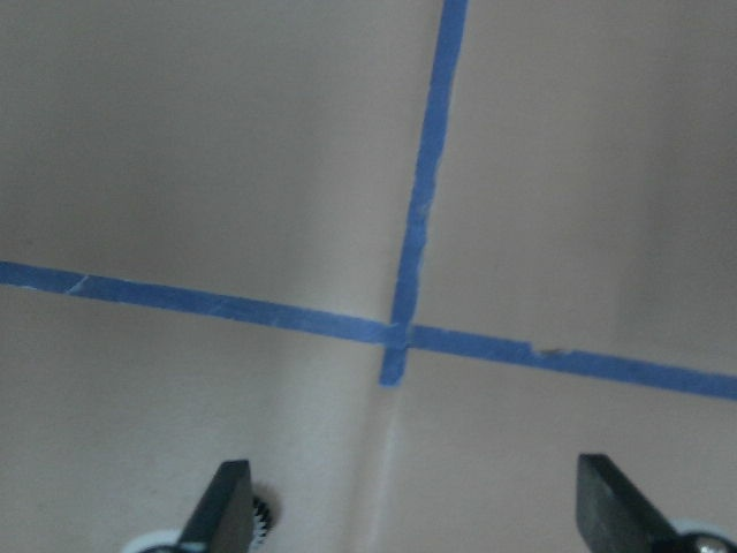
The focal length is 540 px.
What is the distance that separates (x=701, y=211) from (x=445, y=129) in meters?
0.109

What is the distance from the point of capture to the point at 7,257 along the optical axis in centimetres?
23.2

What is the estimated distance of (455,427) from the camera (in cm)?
22.4

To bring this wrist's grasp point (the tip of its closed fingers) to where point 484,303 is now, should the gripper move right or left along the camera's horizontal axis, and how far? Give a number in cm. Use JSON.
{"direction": "right", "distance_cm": 3.5}

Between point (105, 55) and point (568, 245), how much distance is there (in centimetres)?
21.0

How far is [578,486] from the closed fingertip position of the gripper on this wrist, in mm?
47

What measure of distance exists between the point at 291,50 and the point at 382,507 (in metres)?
0.195

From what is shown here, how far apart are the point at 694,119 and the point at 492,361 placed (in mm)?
127

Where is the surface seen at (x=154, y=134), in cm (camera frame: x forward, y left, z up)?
(22.7, 9.1, 6.0)

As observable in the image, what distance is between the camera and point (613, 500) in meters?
0.123

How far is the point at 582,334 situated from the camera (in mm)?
220

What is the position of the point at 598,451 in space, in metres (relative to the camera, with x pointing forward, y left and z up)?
(0.222, -0.094, -0.072)

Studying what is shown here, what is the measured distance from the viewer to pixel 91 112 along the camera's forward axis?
228mm

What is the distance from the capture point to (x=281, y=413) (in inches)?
8.97

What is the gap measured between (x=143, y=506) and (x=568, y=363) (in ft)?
0.629

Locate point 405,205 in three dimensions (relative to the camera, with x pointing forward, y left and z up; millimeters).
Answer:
(222, -15, 29)

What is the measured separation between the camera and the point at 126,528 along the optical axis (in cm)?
23.3

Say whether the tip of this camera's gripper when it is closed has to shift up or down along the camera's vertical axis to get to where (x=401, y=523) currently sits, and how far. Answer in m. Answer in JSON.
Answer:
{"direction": "down", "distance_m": 0.047}

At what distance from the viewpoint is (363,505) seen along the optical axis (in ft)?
0.746

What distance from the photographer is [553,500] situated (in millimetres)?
223

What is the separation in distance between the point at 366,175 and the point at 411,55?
0.052 meters

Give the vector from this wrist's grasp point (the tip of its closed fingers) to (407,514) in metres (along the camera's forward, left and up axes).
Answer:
(0.066, -0.004, -0.043)
